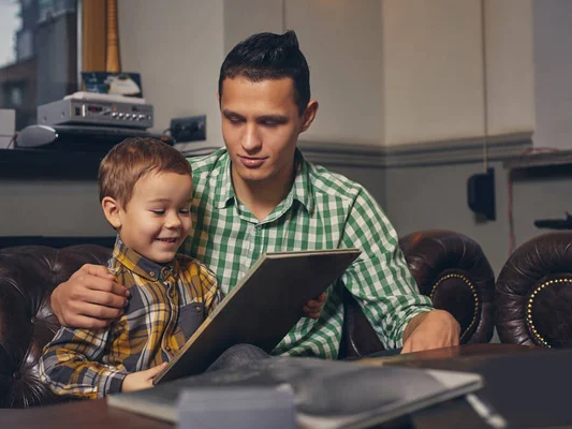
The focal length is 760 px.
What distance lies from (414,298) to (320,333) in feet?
0.82

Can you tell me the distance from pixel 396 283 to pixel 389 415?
1.03 metres

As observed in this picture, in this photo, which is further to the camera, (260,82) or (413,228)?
(413,228)

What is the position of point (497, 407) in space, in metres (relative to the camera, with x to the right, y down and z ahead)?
(0.22, 0.20, 0.79)

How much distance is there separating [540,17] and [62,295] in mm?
2459

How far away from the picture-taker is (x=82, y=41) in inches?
125

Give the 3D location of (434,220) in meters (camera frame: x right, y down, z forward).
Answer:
(0.69, 0.03, 3.54)

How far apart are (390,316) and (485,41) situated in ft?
6.48

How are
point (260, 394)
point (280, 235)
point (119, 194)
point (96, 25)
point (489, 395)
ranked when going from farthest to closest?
point (96, 25)
point (280, 235)
point (119, 194)
point (489, 395)
point (260, 394)

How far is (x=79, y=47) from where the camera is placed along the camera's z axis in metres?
3.17

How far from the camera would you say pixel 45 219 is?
259 cm

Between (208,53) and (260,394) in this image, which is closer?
(260,394)

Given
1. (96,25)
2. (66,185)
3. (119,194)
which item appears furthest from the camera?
(96,25)

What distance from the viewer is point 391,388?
79 centimetres

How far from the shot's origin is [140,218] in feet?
4.90

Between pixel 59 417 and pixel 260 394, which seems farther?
pixel 59 417

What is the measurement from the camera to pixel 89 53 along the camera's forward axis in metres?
3.14

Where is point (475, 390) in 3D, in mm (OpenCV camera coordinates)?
(210, 195, 843)

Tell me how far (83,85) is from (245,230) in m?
1.41

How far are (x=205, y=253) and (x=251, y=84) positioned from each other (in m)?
0.41

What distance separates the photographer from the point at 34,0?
122 inches

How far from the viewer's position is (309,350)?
177 centimetres

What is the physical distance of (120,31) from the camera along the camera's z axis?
3.26m
